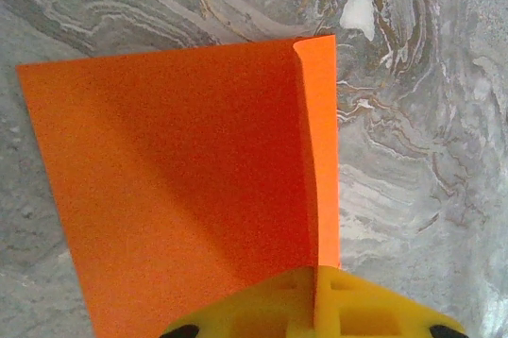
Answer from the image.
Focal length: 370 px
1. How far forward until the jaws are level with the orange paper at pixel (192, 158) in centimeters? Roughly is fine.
3 cm.
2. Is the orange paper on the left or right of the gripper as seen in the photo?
Left.
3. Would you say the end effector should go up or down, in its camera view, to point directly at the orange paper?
Up.
